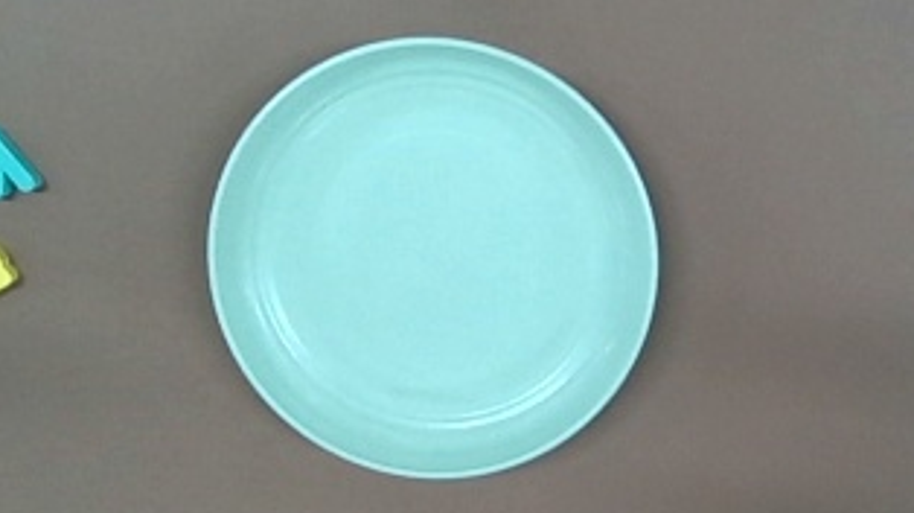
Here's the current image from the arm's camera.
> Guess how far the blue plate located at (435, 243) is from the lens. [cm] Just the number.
51.9
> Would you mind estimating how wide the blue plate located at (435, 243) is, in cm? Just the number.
19.8
